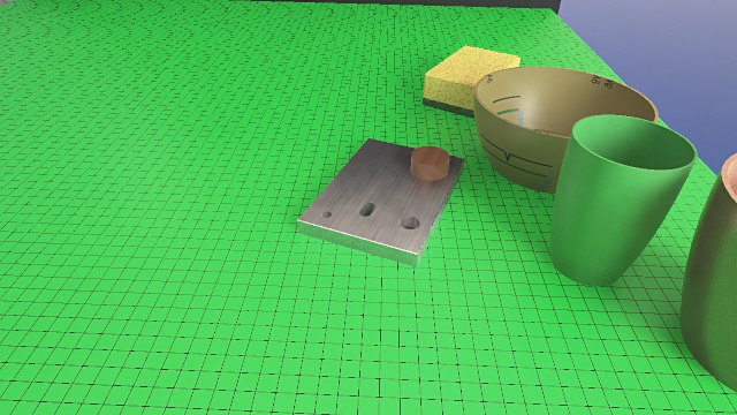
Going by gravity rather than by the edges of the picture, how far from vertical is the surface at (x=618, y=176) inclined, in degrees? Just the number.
0

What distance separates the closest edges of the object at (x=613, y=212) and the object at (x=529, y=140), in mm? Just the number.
24

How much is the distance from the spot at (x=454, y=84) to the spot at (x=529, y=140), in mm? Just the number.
137

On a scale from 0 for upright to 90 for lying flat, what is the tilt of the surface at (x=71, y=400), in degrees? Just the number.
90

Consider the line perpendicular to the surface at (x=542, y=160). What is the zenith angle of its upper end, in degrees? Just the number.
75

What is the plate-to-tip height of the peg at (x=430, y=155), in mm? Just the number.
12

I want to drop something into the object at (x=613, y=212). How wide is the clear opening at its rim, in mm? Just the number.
53

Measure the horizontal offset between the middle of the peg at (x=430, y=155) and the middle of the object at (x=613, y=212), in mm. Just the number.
117

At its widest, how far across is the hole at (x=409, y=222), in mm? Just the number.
13

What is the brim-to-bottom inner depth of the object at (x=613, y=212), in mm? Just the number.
75

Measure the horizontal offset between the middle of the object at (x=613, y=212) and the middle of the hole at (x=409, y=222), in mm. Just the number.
104

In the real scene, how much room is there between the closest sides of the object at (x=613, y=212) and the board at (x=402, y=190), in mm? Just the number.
66

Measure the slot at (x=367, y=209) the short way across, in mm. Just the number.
8

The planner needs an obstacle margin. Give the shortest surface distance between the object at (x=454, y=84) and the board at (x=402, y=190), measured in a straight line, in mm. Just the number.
88

